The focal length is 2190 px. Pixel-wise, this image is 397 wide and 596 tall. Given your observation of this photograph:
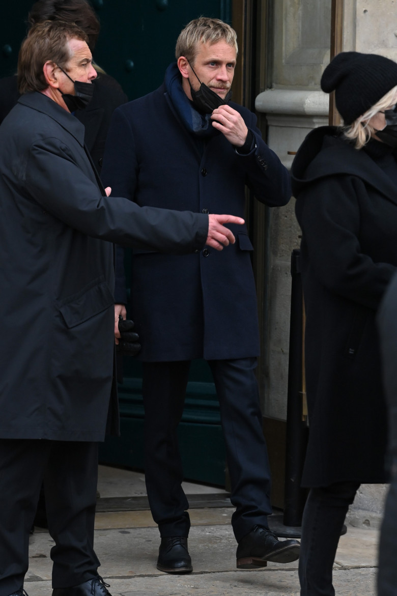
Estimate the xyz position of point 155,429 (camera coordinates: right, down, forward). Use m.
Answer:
(-0.17, 0.51, 8.48)

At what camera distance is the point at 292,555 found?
7883mm

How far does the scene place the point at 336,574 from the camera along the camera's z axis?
8156 mm

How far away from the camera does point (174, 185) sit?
8344 mm

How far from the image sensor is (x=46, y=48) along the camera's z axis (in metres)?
6.92

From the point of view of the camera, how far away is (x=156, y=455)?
8453 millimetres

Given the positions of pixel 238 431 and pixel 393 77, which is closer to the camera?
pixel 393 77

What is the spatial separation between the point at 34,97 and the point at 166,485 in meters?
2.04

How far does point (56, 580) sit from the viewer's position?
7141 millimetres

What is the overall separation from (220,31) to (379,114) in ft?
6.58

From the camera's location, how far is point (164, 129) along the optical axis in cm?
840

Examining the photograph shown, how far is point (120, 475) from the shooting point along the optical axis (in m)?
11.4

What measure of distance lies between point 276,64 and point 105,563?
2.71 meters

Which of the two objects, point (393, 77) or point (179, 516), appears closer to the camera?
point (393, 77)

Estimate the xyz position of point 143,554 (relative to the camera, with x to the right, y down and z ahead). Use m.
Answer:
(-0.22, 1.02, 8.72)

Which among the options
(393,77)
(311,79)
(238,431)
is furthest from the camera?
(311,79)

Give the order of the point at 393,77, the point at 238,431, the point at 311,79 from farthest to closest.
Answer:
the point at 311,79 > the point at 238,431 > the point at 393,77

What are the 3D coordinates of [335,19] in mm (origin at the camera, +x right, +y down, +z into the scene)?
(563, -1147, 9039)

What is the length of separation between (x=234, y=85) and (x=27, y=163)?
11.8ft

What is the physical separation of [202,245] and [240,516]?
169 centimetres

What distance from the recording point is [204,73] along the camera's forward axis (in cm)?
826

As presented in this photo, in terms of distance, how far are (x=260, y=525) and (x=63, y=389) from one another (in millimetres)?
1618

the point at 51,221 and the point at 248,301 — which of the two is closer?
the point at 51,221
